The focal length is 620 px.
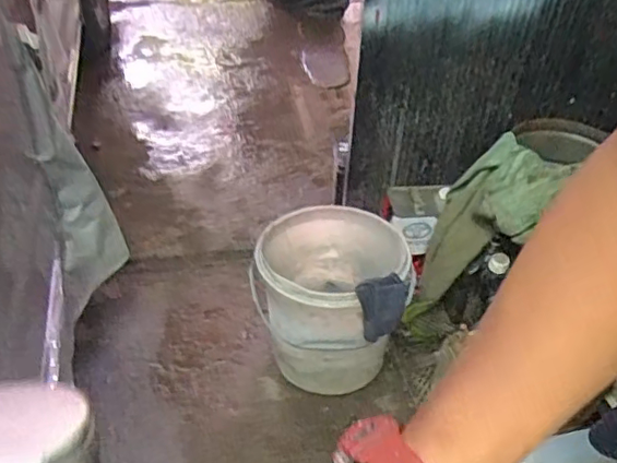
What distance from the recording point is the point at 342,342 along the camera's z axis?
45.36 inches

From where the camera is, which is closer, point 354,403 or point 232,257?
point 354,403

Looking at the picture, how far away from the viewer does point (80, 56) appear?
1982 millimetres

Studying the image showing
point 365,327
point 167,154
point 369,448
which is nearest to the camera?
point 369,448

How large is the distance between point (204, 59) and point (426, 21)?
3.637 feet

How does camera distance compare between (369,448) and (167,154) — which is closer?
(369,448)

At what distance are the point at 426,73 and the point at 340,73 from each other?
1.02 m

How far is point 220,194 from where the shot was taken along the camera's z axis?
171.7 cm

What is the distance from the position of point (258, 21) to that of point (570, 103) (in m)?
1.33

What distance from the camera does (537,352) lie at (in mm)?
308

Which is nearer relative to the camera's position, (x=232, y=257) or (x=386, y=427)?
(x=386, y=427)

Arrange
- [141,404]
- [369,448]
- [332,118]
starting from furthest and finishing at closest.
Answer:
[332,118]
[141,404]
[369,448]

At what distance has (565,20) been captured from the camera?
125.2cm

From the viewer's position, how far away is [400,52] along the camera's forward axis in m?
1.25

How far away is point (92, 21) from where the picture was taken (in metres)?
2.02

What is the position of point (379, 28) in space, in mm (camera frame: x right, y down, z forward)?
(134, -355, 1198)

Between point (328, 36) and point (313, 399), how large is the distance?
5.241 ft

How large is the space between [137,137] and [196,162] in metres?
0.21

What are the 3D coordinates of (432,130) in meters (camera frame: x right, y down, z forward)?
(0.276, -0.210, 1.389)

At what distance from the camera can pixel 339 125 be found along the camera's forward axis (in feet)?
6.71

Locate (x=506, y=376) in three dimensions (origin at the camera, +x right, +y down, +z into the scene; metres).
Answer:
(0.103, 0.075, 0.306)

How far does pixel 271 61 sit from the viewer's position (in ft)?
7.33

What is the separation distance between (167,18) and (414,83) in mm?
1262
